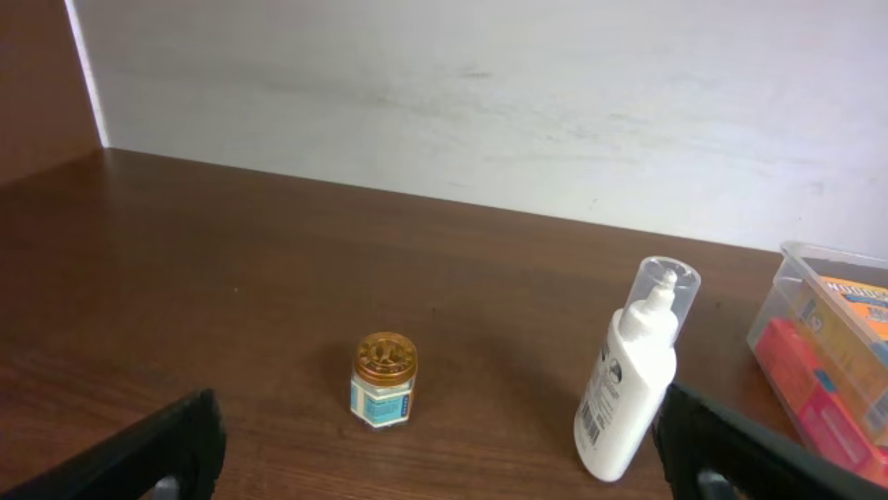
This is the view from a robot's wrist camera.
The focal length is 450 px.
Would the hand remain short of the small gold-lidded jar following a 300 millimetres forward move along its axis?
No

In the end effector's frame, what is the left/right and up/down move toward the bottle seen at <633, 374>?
Right 98 millimetres; down 87 millimetres

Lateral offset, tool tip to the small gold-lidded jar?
Left 35 millimetres

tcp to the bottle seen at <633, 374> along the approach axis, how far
109 millimetres

